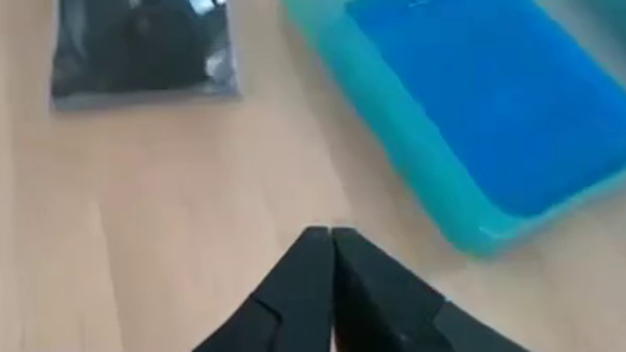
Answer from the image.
Q: Please report the distance between the lens and pixel (583, 259). (Unit: cm) No need to be exact. Number only.
A: 33
Q: What's the camera depth reading for pixel (145, 245), in cm? No need to be exact. Number only.
A: 30
Q: Straight-line distance, pixel (402, 56) to pixel (583, 259), in cm? No need to be exact. Number only.
A: 16
Q: Q: distance between pixel (616, 238) and pixel (145, 245), in cm? No need to be exact. Number only.
A: 27
Q: need distance pixel (464, 263) to pixel (449, 125)
(Unit: cm) No need to be exact. Number only.
A: 8
